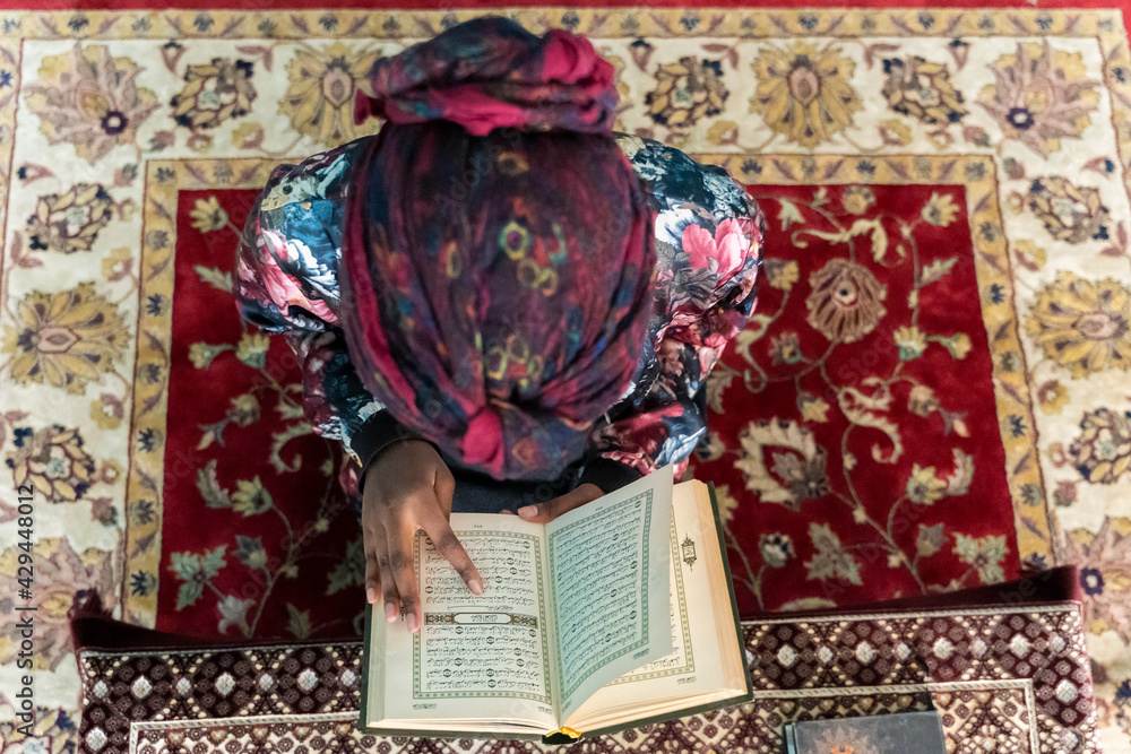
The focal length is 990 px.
the open book near [564, 623] len (mm)	348
breadth of the woman near [499, 289] (mm)	419
farther object (the woman near [499, 289] | the book page near [610, 587])	book page
